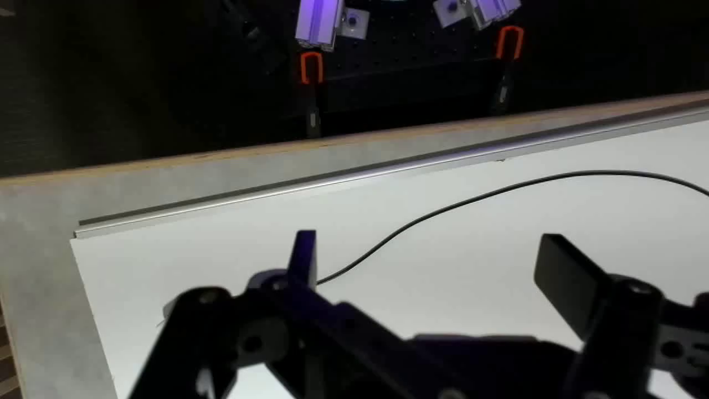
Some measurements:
Q1. How far from the camera would you say the point at 568,124 is? Roughly is fine. Write numbers in words.
A1. fifty-four centimetres

Q2. Now find how far the point at 533,210 is from the point at 214,188. Roughly is fine. Write numbers in words.
A2. forty-four centimetres

Q3. The point at 214,188 is how far from the camera? Roughly is fine. Write numbers in words.
A3. fifty-six centimetres

